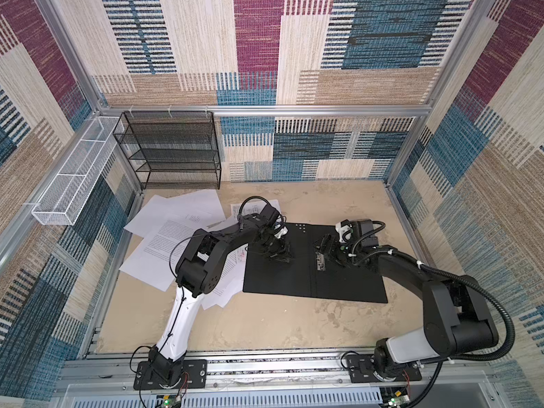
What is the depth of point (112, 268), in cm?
102.6
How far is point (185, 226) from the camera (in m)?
1.08
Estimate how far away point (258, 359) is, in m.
0.79
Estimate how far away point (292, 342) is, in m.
0.81
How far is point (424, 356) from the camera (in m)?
0.55
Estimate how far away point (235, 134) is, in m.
1.08
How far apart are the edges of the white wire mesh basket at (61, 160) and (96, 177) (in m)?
0.12
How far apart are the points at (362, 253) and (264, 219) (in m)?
0.31
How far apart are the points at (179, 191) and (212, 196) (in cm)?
15.9
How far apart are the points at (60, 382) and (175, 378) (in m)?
0.37
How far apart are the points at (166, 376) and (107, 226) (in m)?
0.62
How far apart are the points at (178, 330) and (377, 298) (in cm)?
64.9
